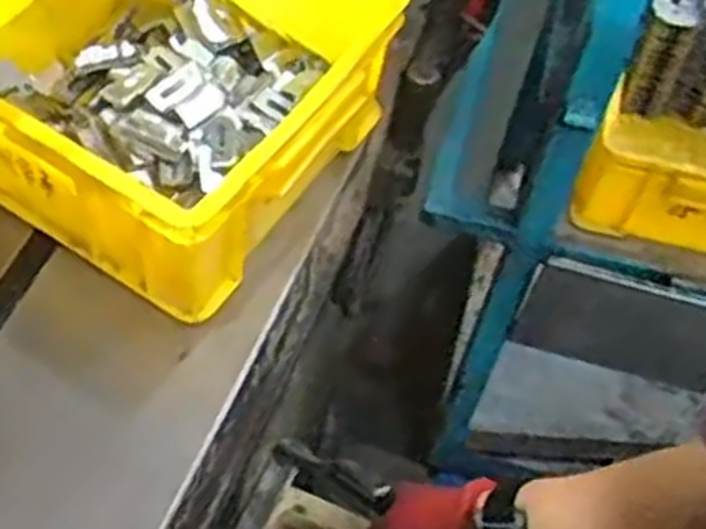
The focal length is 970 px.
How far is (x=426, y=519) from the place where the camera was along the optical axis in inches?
24.67

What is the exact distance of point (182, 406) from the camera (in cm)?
64.9

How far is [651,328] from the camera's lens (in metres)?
1.12

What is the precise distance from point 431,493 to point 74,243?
30.7 centimetres

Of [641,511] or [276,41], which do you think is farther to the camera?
[276,41]

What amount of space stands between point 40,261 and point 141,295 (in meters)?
0.08

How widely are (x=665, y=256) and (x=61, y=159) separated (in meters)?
0.70

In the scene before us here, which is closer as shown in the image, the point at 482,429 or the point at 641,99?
the point at 641,99

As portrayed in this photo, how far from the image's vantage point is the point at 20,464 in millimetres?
604

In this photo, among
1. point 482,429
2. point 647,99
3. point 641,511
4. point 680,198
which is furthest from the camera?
point 482,429

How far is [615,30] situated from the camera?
822 mm

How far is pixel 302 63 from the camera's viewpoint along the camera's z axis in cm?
74.8

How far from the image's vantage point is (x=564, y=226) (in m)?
1.06

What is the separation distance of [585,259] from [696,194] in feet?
0.42

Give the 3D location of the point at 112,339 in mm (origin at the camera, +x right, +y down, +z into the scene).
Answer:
(-166, 52, 652)

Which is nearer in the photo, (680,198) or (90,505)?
(90,505)

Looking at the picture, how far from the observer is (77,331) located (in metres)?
0.65

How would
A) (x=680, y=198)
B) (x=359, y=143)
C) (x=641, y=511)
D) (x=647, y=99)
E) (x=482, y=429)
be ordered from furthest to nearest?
1. (x=482, y=429)
2. (x=647, y=99)
3. (x=680, y=198)
4. (x=359, y=143)
5. (x=641, y=511)

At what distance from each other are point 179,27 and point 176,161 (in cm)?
13.6

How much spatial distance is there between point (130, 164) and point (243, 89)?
0.10 m

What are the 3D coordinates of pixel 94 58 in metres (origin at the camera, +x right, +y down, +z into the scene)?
(-0.202, -0.161, 0.748)

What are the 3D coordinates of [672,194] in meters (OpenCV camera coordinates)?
(0.315, -0.069, 1.001)

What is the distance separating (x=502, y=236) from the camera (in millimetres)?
1092
